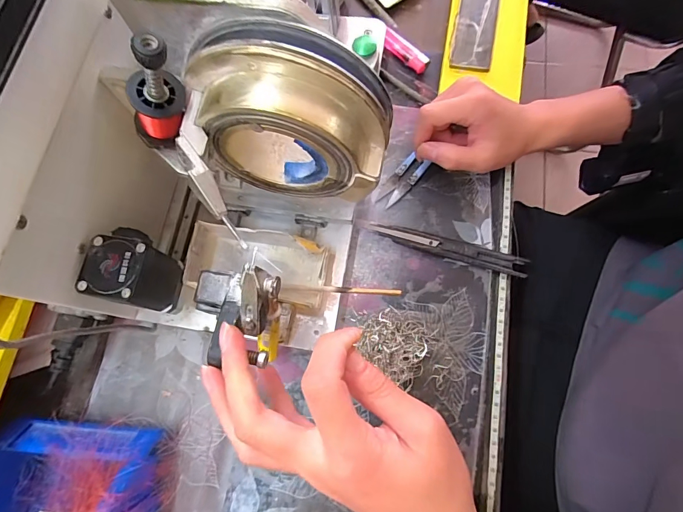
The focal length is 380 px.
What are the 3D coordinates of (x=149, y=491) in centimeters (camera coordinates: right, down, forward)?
(-13.2, 16.2, 26.3)

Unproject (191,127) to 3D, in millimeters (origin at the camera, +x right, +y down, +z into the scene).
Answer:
(-80, -69, 203)

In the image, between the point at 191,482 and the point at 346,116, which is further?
the point at 191,482

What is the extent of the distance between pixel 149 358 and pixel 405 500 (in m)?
0.265

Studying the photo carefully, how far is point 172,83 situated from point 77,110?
0.105 m

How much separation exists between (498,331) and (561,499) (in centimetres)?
20.4

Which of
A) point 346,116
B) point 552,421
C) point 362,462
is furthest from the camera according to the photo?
point 552,421

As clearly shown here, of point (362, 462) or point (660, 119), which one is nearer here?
point (362, 462)

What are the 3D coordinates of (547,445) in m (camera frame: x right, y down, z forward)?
(0.219, 0.201, 0.406)

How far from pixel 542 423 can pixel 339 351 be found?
33.9 cm

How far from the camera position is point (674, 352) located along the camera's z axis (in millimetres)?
301

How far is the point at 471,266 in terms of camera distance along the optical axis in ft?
1.160

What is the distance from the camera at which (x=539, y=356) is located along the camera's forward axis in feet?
1.372

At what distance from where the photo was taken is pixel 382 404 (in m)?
0.199

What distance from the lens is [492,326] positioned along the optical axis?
33.9cm

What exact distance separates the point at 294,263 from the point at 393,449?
0.189m

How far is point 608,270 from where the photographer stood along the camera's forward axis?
0.453 metres

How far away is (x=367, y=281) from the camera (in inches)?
14.00

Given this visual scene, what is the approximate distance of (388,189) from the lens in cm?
37.8

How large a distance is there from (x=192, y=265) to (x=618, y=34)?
3.108 ft

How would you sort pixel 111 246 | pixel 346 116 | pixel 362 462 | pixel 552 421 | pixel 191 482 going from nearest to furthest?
pixel 362 462 → pixel 346 116 → pixel 111 246 → pixel 191 482 → pixel 552 421

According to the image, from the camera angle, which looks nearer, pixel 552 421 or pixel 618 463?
pixel 618 463

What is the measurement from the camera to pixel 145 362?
13.66 inches
